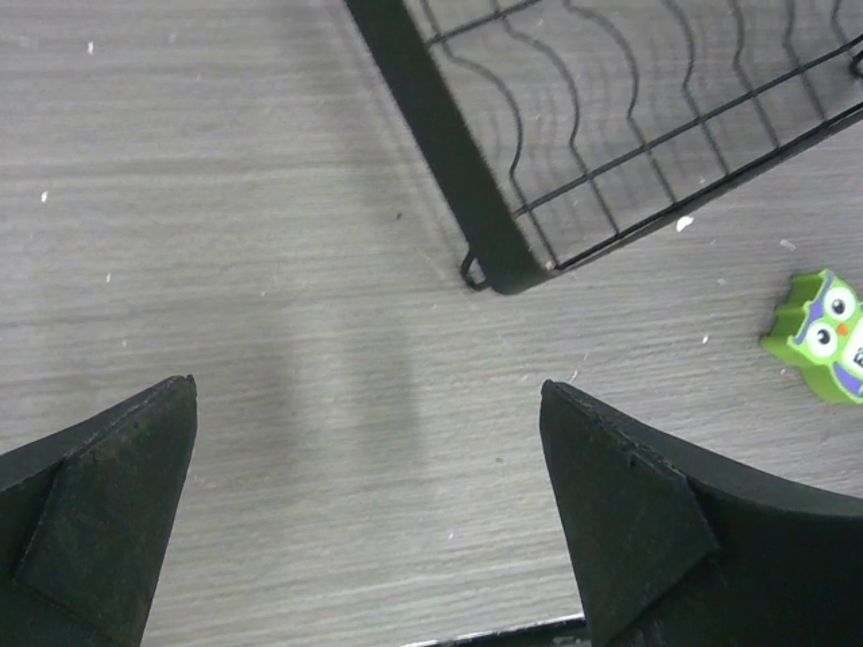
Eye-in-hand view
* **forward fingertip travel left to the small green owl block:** 4.1 in
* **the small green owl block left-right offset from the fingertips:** right by 9.5 in
